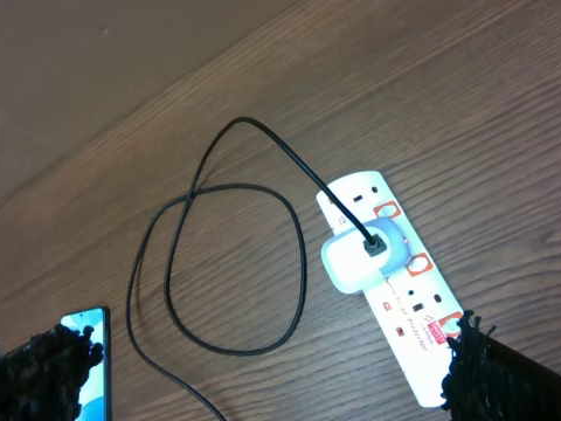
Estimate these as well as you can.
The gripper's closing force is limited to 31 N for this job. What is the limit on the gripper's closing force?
31 N
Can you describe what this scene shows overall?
A white power strip lies on a brown wood-grain surface with a white and pale blue plug or adapter on it. A black cable runs from the adapter and loops across the surface. Dark gripper fingers show at the lower left and right edges, with part of a phone-like device beside the left one.
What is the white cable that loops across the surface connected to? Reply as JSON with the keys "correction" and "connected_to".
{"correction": "The looped cable is black, not white.", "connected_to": "the white and pale blue plug or adapter on the power strip"}
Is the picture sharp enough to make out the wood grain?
Yes, the image is clear enough for the grain lines to be seen.
Distance from camera to the surface at (111, 216): does it exceed 80 cm? Return a boolean.
False
